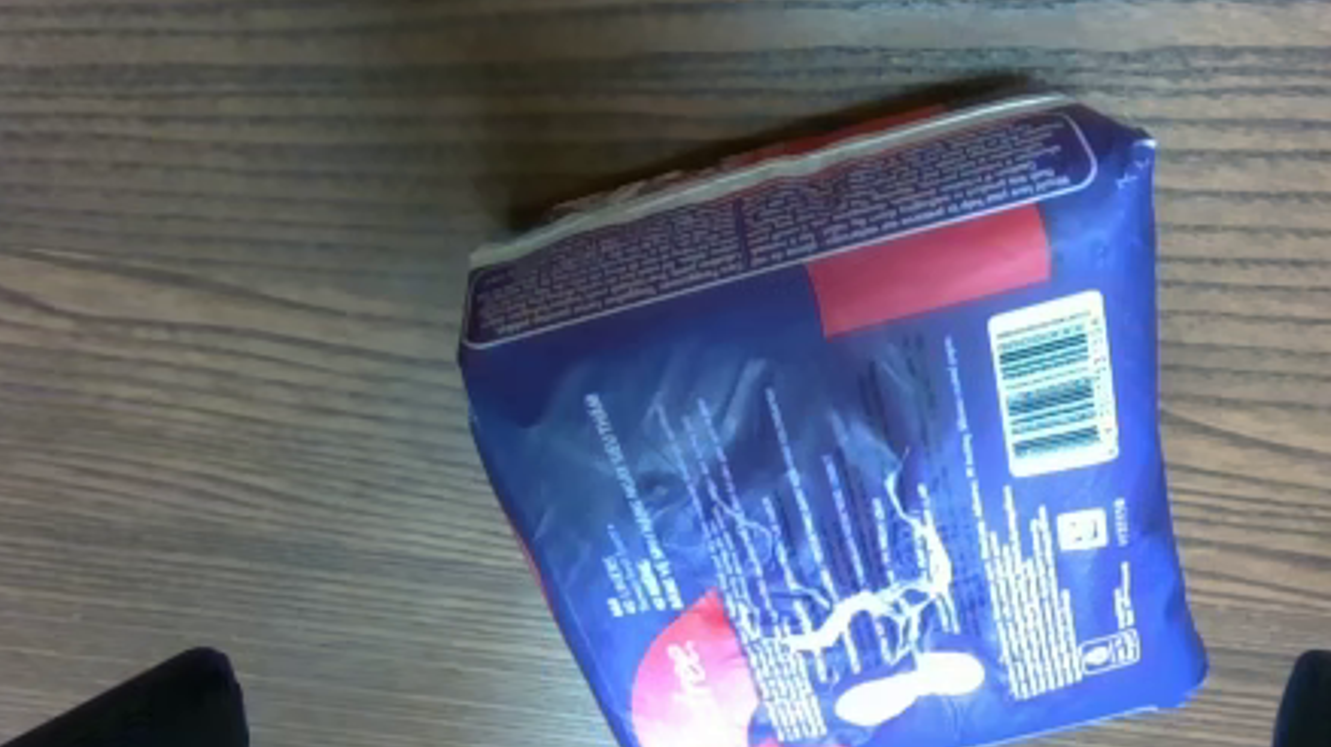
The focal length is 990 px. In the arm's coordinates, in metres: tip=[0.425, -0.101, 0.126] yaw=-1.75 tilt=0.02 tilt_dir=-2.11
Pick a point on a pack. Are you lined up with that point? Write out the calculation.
Pack: at (806, 350)
Spot straight below the gripper: (724, 362)
Offset right in the image ≈ 0.013 m
Offset up in the image ≈ 0.002 m
Image right, in the arm's axes = (cos(yaw), sin(yaw)) = (cos(-1.75), sin(-1.75)) = (-0.178, -0.984)
Image up, in the arm's axes = (-sin(yaw), cos(yaw)) = (0.984, -0.178)
Move = offset right × image right + offset up × image up = 0.013 × (-0.178, -0.984) + 0.002 × (0.984, -0.178) = (0.000, -0.013) m
Target = tip + move = (0.425, -0.101) + (0.000, -0.013) = (0.425, -0.114) m
Length of the move = √(0.000² + (-0.013)²) = 0.013 m
Lined up (within 0.02 m)? 0.013 < 0.02, so yes
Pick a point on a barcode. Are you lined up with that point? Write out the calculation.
Barcode: at (1049, 338)
Spot straight below the gripper: (724, 362)
Offset right in the image ≈ 0.052 m
Offset up in the image ≈ 0.004 m
Image right, in the arm's axes = (cos(yaw), sin(yaw)) = (cos(-1.75), sin(-1.75)) = (-0.178, -0.984)
Image up, in the arm's axes = (-sin(yaw), cos(yaw)) = (0.984, -0.178)
Move = offset right × image right + offset up × image up = 0.052 × (-0.178, -0.984) + 0.004 × (0.984, -0.178) = (-0.005, -0.052) m
Target = tip + move = (0.425, -0.101) + (-0.005, -0.052) = (0.420, -0.153) m
Length of the move = √((-0.005)² + (-0.052)²) = 0.052 m
Lined up (within 0.02 m)? 0.052 ≥ 0.02, so no
